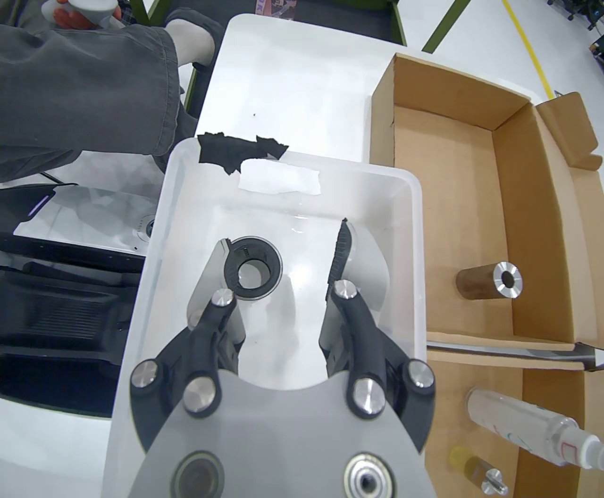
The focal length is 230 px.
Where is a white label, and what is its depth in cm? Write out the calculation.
Pixel: (278, 183)
Endpoints: (240, 173), (319, 182)
Size in the image = √((319 − 240)² + (182 − 173)²) = 80 px
Actual size ≈ 7.1 cm
Distance = focal length × actual size / size in the image = 230 × 7.1 / 80 = 20.4 cm
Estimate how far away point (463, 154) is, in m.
0.315
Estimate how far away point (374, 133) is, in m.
0.290
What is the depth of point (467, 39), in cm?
141.1
